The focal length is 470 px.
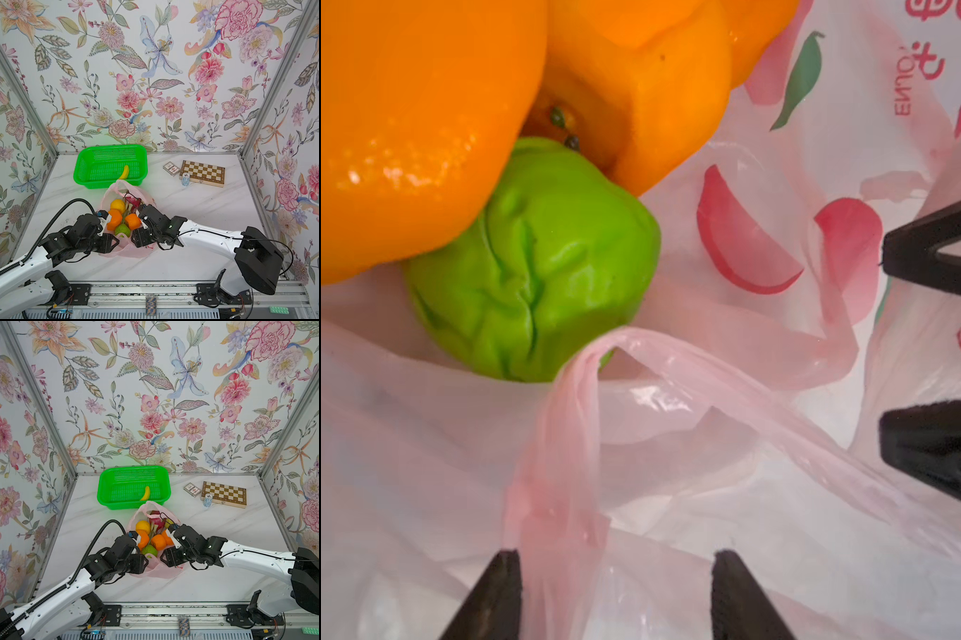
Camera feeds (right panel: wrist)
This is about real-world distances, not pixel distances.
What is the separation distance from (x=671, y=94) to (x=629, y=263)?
0.147 feet

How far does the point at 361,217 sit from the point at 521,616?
75 millimetres

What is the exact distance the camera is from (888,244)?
0.528 feet

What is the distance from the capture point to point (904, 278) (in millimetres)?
164

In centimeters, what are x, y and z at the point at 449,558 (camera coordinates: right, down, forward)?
(-6.5, 7.5, 15.7)

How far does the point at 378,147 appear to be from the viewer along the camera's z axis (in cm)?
6.5

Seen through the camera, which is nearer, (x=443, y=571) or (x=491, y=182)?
(x=491, y=182)

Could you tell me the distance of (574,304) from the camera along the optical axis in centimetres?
11.6

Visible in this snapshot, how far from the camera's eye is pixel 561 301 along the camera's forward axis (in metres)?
0.115

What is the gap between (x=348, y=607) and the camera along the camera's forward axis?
0.477 feet

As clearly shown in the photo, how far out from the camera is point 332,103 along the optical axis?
61mm

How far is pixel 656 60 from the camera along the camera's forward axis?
123 millimetres

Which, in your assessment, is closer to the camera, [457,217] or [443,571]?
[457,217]

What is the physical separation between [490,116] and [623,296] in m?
0.059

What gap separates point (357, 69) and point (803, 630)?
0.263 metres

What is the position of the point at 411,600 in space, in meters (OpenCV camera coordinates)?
(-0.076, 0.086, 0.153)

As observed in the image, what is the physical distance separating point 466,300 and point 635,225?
47 mm

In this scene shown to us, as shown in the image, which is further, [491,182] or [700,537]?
[700,537]

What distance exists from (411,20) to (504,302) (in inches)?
2.32

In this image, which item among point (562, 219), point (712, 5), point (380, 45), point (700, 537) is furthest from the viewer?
point (700, 537)

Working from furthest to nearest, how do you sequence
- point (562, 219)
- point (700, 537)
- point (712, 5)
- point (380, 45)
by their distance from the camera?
point (700, 537) > point (712, 5) > point (562, 219) > point (380, 45)

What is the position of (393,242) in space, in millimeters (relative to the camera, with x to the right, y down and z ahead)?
(-40, -12, 75)

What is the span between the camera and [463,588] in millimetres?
160
